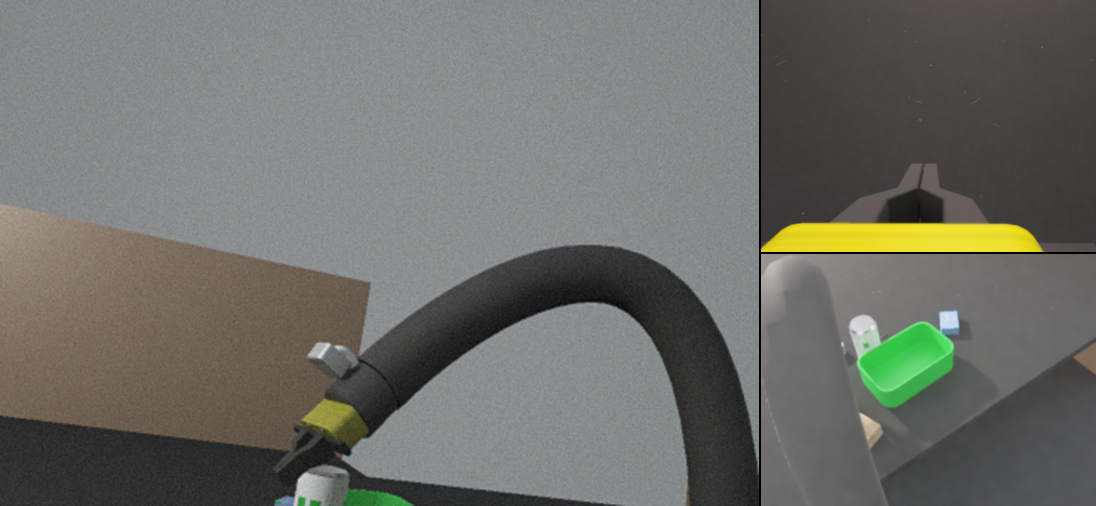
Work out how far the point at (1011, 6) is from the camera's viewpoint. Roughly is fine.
44 cm.
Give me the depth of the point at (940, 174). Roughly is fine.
25 cm.
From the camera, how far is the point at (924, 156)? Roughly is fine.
27 cm.
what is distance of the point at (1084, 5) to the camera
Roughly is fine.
44 cm.
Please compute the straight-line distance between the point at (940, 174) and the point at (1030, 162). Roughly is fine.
12 cm.
